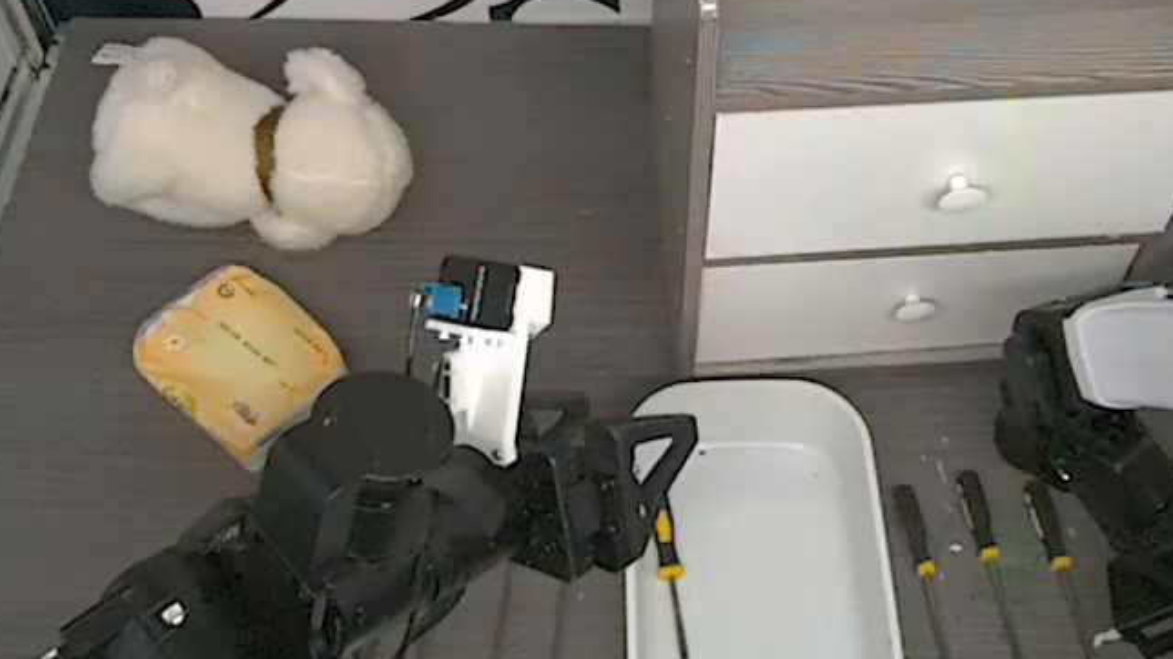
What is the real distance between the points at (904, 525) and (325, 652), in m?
0.494
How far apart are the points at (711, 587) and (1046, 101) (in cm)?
38.8
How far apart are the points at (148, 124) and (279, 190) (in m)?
0.104
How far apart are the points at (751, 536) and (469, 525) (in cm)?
37.2
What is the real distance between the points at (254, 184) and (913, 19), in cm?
50.9
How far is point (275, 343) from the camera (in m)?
0.977
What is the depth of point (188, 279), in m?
1.017
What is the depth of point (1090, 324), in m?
0.741
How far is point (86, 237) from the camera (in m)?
1.063
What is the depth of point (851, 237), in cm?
87.3
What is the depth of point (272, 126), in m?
1.032
